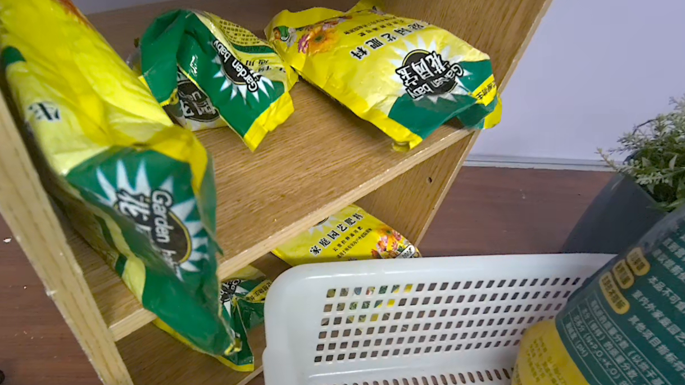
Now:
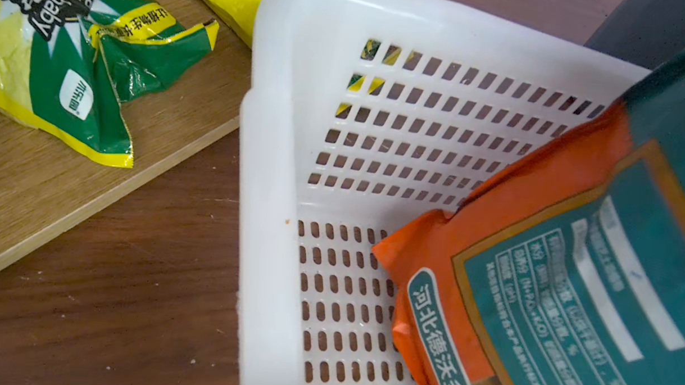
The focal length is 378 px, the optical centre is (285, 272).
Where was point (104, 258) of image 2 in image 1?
out of view
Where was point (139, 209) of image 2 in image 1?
out of view
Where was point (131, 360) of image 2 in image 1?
out of view
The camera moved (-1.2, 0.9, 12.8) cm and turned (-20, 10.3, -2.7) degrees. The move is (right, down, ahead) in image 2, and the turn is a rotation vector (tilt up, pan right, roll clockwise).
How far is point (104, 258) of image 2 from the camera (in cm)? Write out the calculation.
Match in image 1: out of view, so can't triangulate
Depth by eye ~ 19.2 cm
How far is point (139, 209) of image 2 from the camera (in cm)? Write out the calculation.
Match in image 1: out of view, so can't triangulate
Depth by eye ~ 20.5 cm
